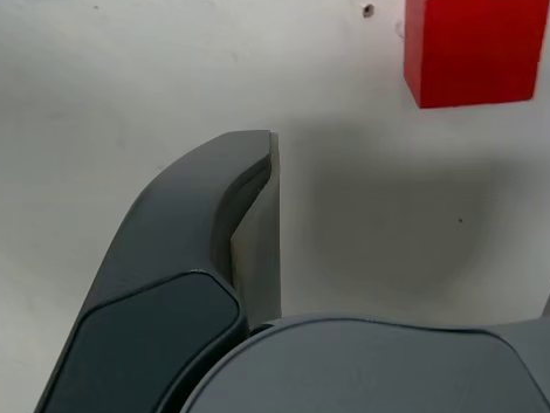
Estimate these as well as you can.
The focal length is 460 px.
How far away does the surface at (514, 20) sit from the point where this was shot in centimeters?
14.9
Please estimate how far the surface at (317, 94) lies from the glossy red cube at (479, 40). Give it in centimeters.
7.4
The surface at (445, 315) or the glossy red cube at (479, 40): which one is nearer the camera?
glossy red cube at (479, 40)
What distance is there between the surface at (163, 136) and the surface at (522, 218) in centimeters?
18.6
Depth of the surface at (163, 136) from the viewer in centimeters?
22.5
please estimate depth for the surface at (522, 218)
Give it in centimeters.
23.4
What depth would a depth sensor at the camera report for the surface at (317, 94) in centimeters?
20.8
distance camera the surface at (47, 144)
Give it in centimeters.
23.2
